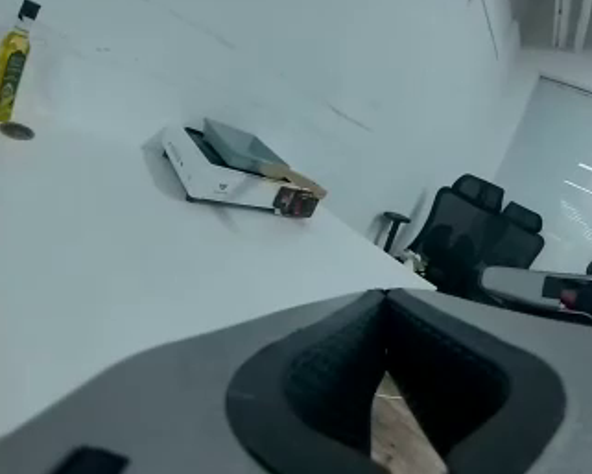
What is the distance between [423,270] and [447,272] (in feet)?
0.511

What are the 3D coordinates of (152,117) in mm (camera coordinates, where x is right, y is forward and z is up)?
(-358, 630, 263)

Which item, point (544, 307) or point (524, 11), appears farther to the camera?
point (524, 11)

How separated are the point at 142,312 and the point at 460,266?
1.738 meters

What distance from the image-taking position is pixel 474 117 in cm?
169.3

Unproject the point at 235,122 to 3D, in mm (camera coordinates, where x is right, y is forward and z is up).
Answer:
(-182, 757, 309)

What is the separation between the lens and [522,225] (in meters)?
1.707

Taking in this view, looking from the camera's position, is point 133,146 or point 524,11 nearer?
point 133,146

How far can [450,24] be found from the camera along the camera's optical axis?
98.3 cm

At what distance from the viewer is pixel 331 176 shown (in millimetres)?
1122

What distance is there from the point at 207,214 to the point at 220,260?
13.8 centimetres

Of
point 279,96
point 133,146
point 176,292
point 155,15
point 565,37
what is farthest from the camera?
point 565,37

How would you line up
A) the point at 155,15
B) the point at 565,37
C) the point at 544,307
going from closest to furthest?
the point at 544,307 → the point at 155,15 → the point at 565,37

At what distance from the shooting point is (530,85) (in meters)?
1.644

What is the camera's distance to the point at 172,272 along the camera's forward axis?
0.374 m

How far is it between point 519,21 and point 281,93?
94.18 inches

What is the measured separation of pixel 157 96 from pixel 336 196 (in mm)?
813

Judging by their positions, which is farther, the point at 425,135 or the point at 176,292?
the point at 425,135

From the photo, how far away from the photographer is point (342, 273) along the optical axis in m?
0.570

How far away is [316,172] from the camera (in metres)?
1.059

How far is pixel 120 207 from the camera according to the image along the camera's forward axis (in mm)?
431

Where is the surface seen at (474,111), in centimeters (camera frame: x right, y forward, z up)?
(131.5, 164.3, 89.9)

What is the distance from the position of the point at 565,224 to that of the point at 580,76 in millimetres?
1359
